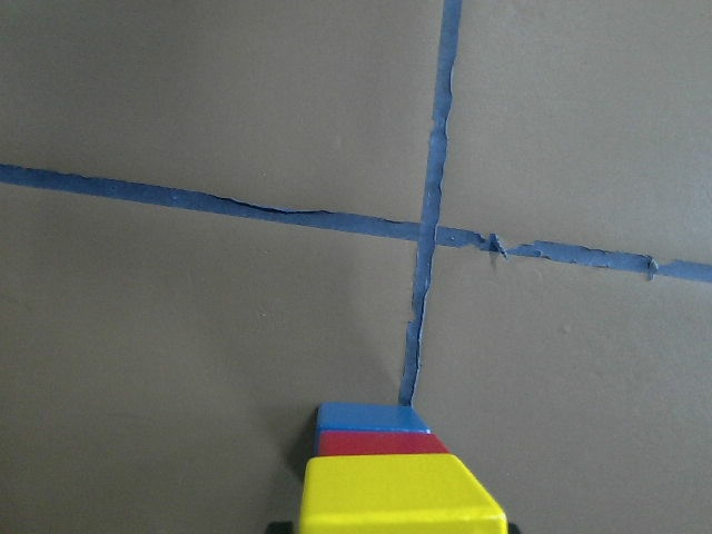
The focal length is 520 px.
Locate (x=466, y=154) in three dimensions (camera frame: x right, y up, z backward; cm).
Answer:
(5.9, 6.2, -27.8)

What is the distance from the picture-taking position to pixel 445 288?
275 mm

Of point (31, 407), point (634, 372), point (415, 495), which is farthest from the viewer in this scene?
point (634, 372)

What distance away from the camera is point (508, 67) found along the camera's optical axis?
0.924 feet

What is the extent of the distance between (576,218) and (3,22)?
319mm

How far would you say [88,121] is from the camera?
0.266m

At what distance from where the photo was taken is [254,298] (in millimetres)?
268

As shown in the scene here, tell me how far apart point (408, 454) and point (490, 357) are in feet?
0.371

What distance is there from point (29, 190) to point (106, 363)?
0.316 ft

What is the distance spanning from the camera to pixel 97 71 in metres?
0.267

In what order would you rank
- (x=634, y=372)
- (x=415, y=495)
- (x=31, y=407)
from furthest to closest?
(x=634, y=372), (x=31, y=407), (x=415, y=495)

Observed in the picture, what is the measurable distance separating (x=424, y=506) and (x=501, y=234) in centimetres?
17.1

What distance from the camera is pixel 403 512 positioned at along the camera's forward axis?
0.451ft

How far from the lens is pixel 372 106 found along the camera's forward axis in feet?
0.906

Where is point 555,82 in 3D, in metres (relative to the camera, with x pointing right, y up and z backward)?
(0.109, 0.103, -0.283)

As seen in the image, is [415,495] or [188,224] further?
[188,224]

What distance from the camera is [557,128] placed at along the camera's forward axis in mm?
282

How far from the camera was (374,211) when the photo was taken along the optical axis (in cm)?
27.4

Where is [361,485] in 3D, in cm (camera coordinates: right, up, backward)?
(0.1, -6.3, -15.2)

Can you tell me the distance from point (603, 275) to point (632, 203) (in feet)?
0.142

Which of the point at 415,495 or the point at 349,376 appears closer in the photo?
the point at 415,495

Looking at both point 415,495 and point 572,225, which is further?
point 572,225
